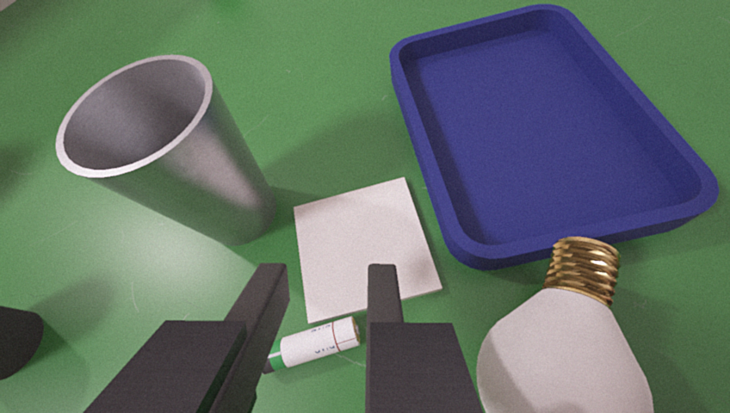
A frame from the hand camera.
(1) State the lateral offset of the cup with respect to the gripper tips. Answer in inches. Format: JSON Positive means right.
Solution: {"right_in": -2.4}
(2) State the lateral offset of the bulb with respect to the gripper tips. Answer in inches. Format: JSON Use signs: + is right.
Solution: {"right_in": 3.2}
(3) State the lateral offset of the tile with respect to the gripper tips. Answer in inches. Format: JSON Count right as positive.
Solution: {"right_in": 0.3}
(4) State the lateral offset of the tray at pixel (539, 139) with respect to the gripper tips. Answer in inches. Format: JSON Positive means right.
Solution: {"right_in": 4.8}
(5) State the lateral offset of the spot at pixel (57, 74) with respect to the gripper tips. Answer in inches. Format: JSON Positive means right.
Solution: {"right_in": -12.1}
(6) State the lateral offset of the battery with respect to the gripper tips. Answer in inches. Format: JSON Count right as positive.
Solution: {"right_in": -0.5}
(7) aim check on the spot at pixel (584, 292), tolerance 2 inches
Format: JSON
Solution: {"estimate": false}
